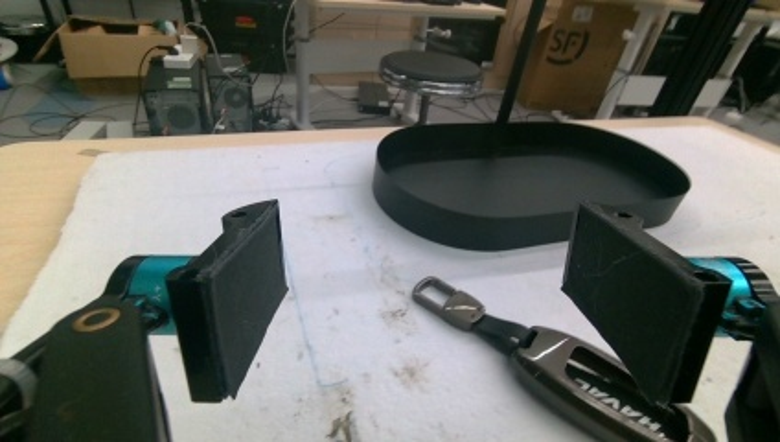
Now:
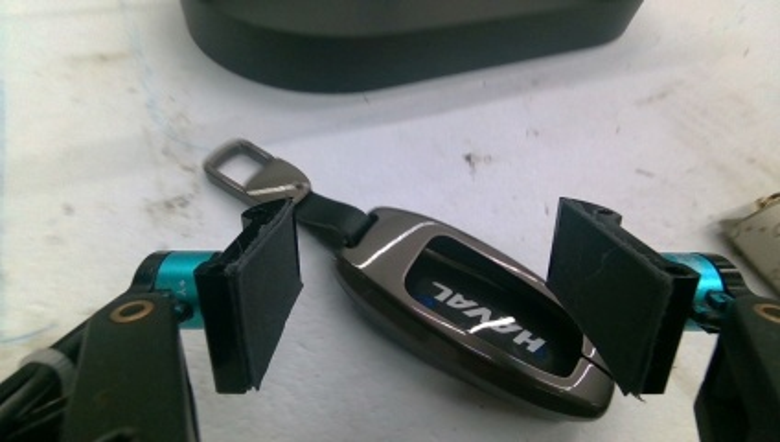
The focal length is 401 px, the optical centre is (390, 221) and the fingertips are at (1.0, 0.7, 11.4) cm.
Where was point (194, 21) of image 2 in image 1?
[382, 196]
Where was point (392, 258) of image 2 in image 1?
[553, 357]
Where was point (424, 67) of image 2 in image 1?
[537, 236]
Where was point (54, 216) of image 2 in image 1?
[329, 314]
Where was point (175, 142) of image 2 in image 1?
[387, 275]
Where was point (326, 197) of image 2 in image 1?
[496, 317]
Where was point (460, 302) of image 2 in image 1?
[597, 393]
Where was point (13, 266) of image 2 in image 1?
[315, 342]
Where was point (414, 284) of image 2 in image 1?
[568, 376]
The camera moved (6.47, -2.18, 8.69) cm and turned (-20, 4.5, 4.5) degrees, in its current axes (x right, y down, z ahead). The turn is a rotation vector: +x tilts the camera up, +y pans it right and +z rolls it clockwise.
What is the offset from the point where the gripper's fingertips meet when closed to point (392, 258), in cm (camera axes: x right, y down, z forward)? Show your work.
Same point in image 1: (553, 357)
Lens distortion: small
Without the rotation = (553, 357) rotated by (20, -4.5, -4.5) degrees = (515, 200)
Parallax in x = 515 - 392 = 123 px
Pixels from centre = 515 - 390 = 125 px
Depth = (focal length · move right - pixels from centre · move ahead) / parallax = (401 · 6.47 - 125 · 8.69) / 123 = (2594.47 - 1086.25) / 123 = 1508.22 / 123 = 12.3 cm
Right of the camera = (x - centre x) · depth / focal length = (392 - 390) · 12.3 / 401 = 0.1 cm
Down from the camera = (y - centre y) · depth / focal length = (258 - 221) · 12.3 / 401 = 1.1 cm
Offset = (right, down, depth) - fingertips = (0.1, 1.1, 12.3) - (1.0, 0.7, 11.4) = (-0.9, 0.4, 0.9) cm
Between the fingers? maybe
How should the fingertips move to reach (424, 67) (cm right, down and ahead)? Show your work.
Same point in image 1: (537, 236)
Lens distortion: small
Without the rotation = (537, 236) rotated by (20, -4.5, -4.5) degrees = (504, 82)
Parallax in x = 504 - 424 = 80 px
Pixels from centre = 504 - 390 = 114 px
Depth = (focal length · move right - pixels from centre · move ahead) / parallax = (401 · 6.47 - 114 · 8.69) / 80 = (2594.47 - 990.66) / 80 = 1603.81 / 80 = 20.0 cm
Right of the camera = (x - centre x) · depth / focal length = (424 - 390) · 20.0 / 401 = 1.7 cm
Down from the camera = (y - centre y) · depth / focal length = (67 - 221) · 20.0 / 401 = -7.7 cm
Offset = (right, down, depth) - fingertips = (1.7, -7.7, 20.0) - (1.0, 0.7, 11.4) = (0.7, -8.4, 8.6) cm
Between the fingers? no
